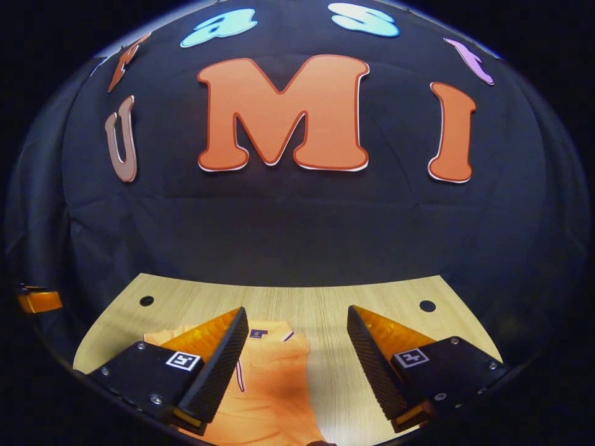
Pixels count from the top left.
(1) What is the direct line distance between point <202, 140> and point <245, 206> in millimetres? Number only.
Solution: 209
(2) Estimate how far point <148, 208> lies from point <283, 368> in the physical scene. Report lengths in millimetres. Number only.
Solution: 589
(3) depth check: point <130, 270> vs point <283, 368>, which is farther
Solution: point <130, 270>
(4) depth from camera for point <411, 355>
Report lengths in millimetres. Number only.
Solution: 62
